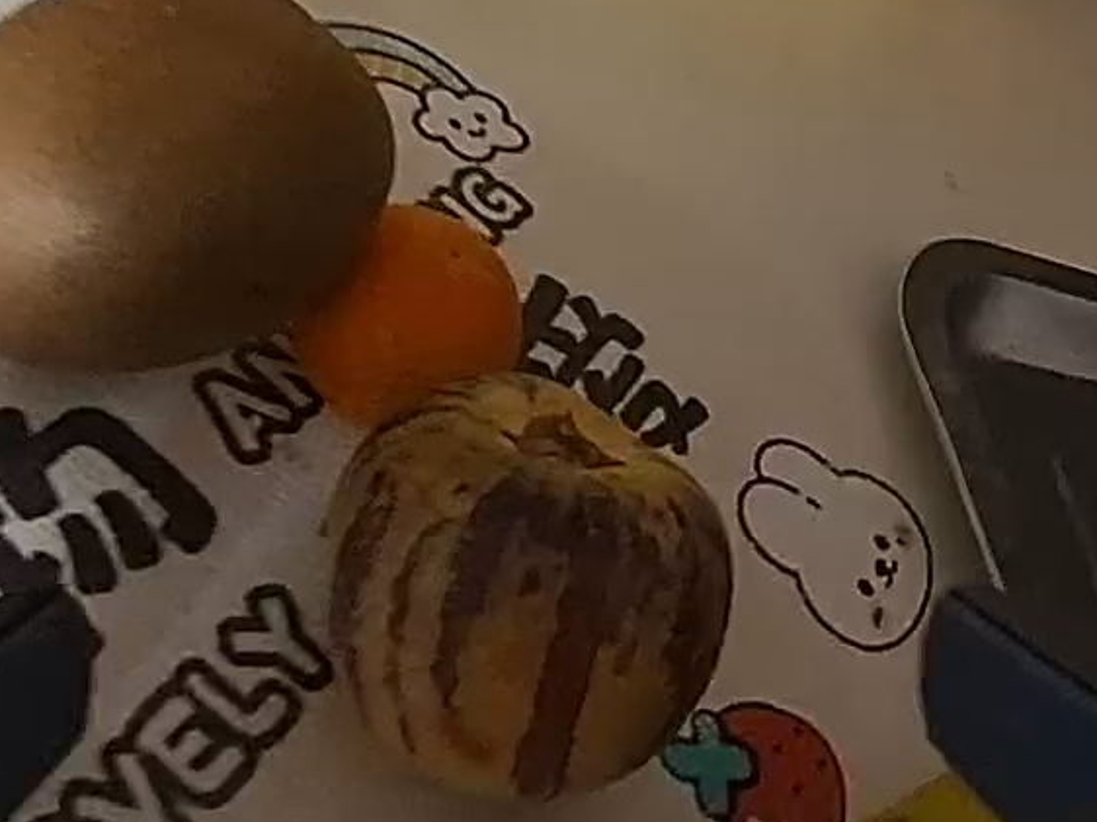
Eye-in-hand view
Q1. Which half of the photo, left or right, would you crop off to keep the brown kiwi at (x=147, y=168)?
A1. Right.

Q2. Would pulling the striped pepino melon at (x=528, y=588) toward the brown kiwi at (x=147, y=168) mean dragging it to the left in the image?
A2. Yes.

